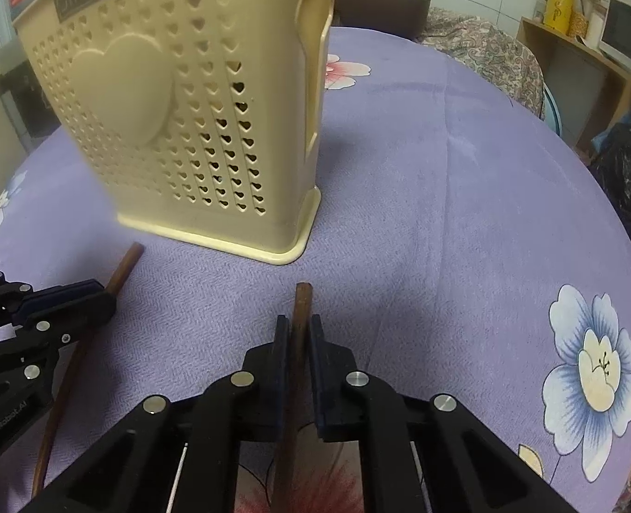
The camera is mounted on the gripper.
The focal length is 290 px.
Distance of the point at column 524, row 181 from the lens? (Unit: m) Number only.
0.201

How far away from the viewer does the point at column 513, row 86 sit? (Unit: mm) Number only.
491

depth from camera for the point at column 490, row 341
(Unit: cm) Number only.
12.6

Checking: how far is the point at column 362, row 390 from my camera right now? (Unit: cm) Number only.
7.2

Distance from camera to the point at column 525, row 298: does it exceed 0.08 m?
Yes.

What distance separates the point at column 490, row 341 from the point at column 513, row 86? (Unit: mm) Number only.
723

